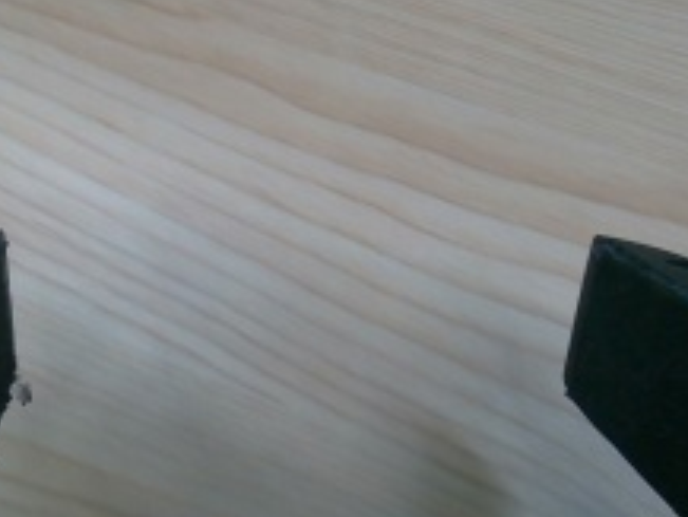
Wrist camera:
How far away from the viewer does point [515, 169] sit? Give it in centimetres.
~15.6 centimetres

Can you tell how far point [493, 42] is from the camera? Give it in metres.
~0.179 metres

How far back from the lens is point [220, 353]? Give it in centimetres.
~12.3 centimetres

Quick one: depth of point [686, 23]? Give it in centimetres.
~19.0 centimetres

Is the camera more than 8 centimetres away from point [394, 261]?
yes

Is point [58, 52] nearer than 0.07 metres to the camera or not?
no

